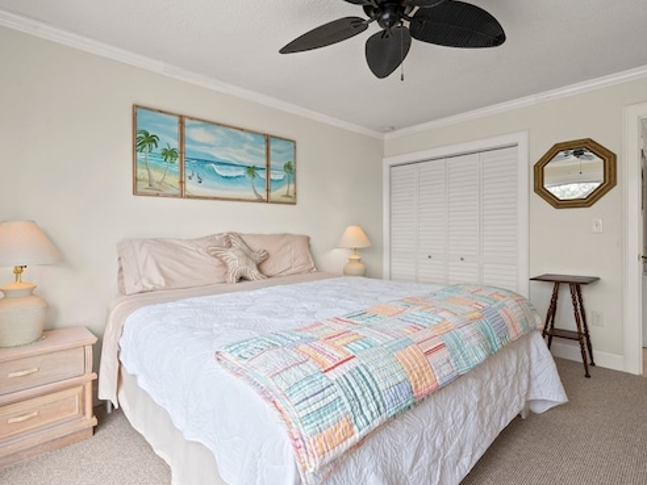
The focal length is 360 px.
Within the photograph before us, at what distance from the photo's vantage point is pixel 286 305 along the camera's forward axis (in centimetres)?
193

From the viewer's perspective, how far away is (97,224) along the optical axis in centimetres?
241

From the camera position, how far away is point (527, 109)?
3.48 m

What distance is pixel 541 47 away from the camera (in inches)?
99.4

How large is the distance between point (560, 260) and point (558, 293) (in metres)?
0.30

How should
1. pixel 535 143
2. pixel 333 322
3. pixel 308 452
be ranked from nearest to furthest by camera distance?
pixel 308 452
pixel 333 322
pixel 535 143

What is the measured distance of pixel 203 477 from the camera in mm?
1285

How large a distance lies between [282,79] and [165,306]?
6.81 ft

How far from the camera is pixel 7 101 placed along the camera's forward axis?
82.6 inches

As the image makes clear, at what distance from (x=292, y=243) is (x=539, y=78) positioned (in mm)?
2478

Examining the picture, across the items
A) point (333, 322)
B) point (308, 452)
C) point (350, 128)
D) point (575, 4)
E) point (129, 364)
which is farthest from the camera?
point (350, 128)

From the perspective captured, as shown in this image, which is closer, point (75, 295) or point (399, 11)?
point (399, 11)

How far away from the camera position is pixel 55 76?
226 centimetres

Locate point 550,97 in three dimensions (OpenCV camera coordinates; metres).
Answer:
(2.04, -1.30, 3.33)

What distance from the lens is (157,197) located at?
269 cm

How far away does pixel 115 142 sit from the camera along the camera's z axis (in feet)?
8.21

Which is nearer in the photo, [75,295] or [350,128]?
[75,295]

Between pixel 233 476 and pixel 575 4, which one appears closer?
pixel 233 476

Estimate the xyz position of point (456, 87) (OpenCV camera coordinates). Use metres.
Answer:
(1.15, -1.33, 3.17)

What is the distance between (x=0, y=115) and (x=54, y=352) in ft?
4.60

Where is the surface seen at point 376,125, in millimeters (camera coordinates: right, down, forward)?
(613, -1351, 4243)

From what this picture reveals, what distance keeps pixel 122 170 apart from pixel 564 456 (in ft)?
10.3

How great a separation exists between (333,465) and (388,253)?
3.72 meters
